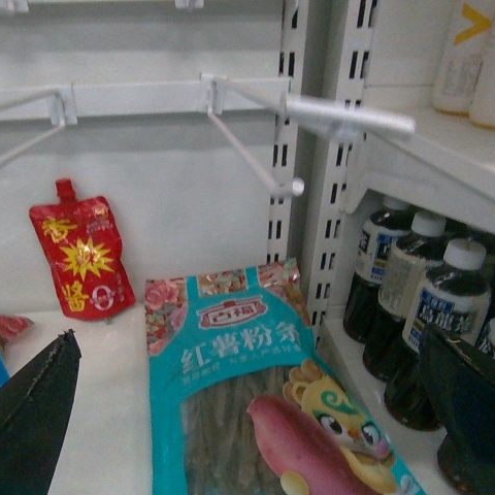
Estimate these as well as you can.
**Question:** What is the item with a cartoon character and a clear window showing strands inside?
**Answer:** A packet of sweet potato noodles

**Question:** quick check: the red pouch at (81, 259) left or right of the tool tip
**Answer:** left

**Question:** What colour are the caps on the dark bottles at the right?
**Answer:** The caps on the dark bottles are white.

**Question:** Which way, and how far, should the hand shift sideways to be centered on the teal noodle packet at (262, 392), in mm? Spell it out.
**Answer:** right: thirty-eight millimetres

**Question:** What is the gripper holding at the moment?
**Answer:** Nothing

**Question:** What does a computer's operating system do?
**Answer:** It manages the computer's hardware and lets other programs run.

